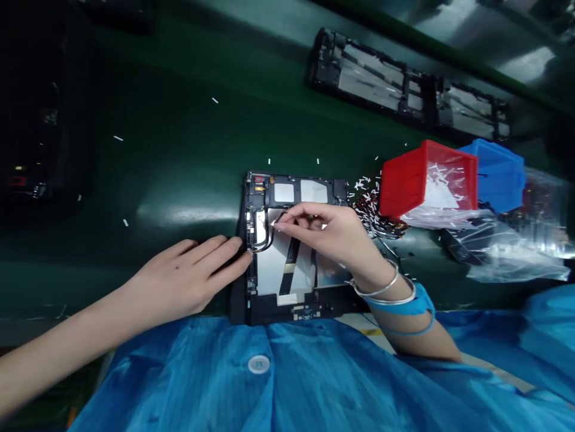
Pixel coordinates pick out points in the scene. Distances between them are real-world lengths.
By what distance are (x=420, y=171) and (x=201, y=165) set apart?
0.940 feet

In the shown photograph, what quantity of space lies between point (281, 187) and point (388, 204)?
0.574 feet

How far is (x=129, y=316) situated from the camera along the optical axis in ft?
0.432

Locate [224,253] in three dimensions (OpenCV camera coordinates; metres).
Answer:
(-0.059, 0.046, 0.165)

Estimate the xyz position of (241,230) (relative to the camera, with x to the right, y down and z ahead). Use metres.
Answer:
(-0.057, 0.023, 0.221)

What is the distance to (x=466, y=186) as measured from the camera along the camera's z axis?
31.3cm

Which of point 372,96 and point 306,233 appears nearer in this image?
point 306,233

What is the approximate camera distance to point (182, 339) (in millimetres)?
180

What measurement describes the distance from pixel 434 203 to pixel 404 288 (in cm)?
17.7

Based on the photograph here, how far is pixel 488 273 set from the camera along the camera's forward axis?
364 millimetres

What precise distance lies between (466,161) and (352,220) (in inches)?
10.40

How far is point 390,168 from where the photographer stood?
322 mm

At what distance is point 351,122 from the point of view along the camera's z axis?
32.6cm

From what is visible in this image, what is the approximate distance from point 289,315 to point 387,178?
0.300 metres

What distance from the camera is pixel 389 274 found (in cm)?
19.7

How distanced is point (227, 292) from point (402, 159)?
0.344 m

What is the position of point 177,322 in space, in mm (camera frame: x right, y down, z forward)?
(-133, 171, 208)

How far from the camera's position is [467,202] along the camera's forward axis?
31.0 centimetres

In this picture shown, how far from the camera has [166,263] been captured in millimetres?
148
